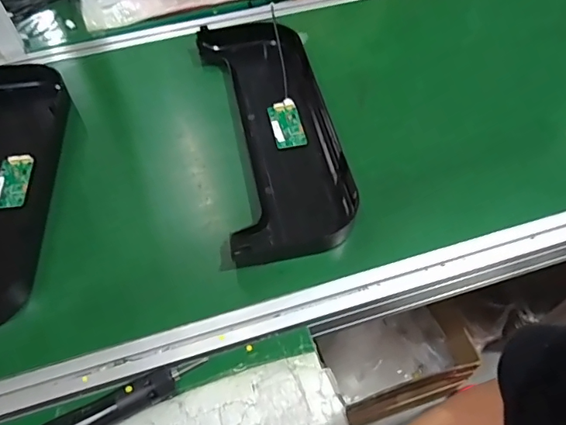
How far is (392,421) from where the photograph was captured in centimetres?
121.9

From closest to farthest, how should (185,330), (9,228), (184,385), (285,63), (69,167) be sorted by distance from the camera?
(184,385), (185,330), (9,228), (69,167), (285,63)

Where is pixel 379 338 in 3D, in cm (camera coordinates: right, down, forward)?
(24.8, 32.6, 118.6)

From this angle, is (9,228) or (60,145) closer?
(9,228)

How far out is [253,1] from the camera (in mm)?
992

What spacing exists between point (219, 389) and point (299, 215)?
263 millimetres

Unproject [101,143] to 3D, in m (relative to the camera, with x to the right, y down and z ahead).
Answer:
(-0.310, -0.118, 0.791)

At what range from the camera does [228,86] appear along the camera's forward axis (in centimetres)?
83.5

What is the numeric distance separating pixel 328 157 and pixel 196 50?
1.138 ft

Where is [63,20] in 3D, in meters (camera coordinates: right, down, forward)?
(-0.456, -0.396, 0.964)

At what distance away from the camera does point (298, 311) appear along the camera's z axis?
601 mm

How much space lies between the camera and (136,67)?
85.5 centimetres

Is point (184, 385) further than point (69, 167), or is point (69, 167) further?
point (69, 167)

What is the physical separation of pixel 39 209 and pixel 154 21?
476 millimetres

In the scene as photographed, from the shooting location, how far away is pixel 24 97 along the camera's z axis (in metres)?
0.80

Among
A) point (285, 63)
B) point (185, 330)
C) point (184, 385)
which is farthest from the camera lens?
point (285, 63)

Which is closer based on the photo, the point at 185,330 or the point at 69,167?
the point at 185,330

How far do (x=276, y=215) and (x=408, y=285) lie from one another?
0.21m

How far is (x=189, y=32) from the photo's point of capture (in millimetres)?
868

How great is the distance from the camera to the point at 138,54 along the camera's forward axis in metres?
0.86

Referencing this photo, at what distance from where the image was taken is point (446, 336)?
1.17 m

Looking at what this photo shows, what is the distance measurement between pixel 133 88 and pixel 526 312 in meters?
1.18

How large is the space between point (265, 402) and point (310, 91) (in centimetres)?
51.3
